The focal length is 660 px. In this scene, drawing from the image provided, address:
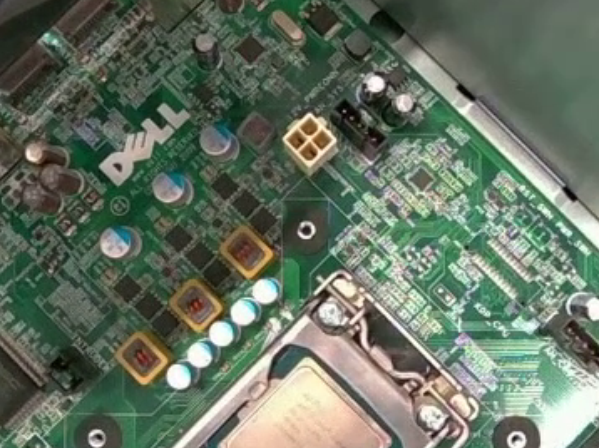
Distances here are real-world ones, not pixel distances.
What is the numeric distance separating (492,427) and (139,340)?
9.2 centimetres

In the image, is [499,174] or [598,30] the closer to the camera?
[598,30]

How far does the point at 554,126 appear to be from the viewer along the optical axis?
0.525ft

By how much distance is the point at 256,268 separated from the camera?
6.44 inches

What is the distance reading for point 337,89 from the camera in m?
0.176

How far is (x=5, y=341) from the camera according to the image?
6.68 inches

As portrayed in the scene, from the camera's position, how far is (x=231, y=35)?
0.587 ft

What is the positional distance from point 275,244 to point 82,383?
61 mm

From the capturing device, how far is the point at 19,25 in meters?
0.125

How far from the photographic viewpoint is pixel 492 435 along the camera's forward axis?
16.4cm

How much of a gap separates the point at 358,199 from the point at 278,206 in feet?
0.069

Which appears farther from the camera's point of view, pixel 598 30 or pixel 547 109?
pixel 547 109

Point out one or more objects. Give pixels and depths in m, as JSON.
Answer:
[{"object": "motherboard", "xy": [445, 236], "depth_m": 0.171}, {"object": "socket", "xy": [216, 438], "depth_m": 0.162}, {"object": "cpu", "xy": [307, 445], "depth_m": 0.160}]

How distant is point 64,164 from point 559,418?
0.471ft

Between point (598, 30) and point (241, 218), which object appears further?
point (241, 218)

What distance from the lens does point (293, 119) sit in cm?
17.5

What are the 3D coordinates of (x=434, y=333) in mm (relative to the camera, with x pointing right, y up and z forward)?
(35, -28, 168)

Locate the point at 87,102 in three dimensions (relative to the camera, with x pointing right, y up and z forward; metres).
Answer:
(-0.056, 0.032, 0.178)
